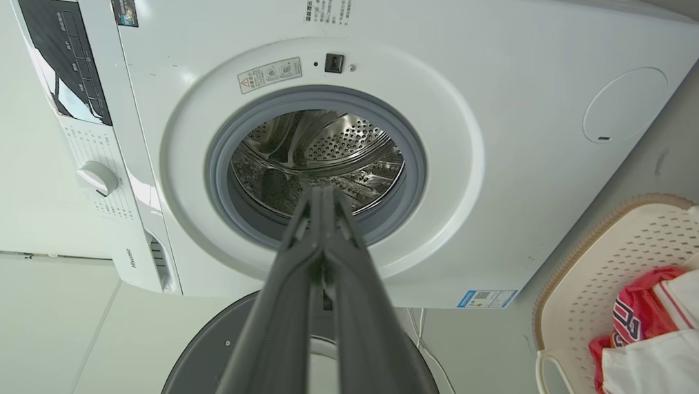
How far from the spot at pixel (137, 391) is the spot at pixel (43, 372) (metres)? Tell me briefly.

0.39 metres

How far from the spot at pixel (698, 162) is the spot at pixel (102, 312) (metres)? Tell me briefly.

1.90 metres

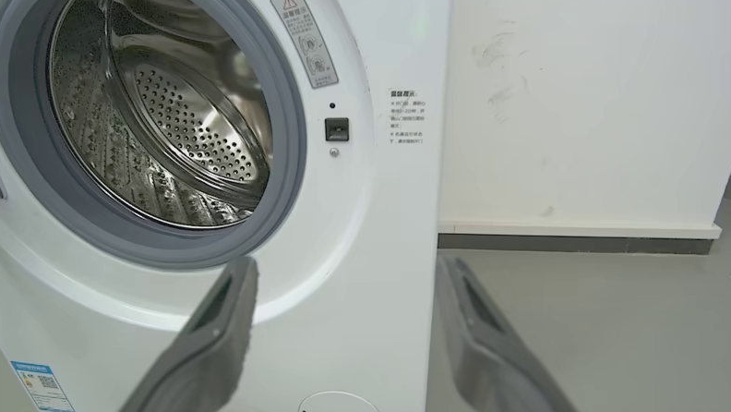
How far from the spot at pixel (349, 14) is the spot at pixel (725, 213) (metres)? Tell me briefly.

1.32 metres

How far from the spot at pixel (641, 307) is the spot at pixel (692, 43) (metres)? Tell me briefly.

0.51 metres

